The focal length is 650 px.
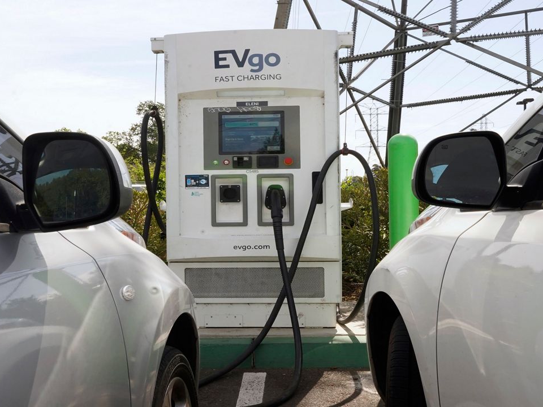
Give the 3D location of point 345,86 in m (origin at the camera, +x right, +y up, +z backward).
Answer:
(1.56, 2.48, -13.75)

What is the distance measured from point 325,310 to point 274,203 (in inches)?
41.0

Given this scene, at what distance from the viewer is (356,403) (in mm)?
4297

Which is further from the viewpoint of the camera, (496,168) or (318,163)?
(318,163)

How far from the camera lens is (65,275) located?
167 cm

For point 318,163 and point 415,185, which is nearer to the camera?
point 415,185

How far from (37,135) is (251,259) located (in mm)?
3561

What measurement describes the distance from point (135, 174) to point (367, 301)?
22.0 ft

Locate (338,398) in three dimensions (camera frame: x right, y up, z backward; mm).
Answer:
(453, -1317, -4404)

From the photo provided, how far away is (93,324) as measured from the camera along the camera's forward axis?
67.9 inches

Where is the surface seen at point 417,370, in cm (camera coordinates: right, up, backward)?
(58, -66, -259)

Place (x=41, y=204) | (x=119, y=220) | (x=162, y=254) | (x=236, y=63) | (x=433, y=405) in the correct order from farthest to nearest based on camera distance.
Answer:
(x=162, y=254), (x=236, y=63), (x=119, y=220), (x=433, y=405), (x=41, y=204)

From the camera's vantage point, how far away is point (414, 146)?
5.67m

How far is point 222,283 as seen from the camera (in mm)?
5273

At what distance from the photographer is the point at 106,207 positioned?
5.59 feet

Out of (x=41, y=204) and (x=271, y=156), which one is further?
(x=271, y=156)

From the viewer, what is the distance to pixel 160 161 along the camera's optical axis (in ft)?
17.4

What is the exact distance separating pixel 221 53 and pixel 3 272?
3882 mm

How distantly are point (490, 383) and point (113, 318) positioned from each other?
3.43 ft

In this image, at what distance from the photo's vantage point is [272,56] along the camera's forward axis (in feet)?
16.5

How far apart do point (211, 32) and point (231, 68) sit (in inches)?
12.5

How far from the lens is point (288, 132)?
5.12 m

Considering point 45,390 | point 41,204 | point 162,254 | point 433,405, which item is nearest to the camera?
point 45,390
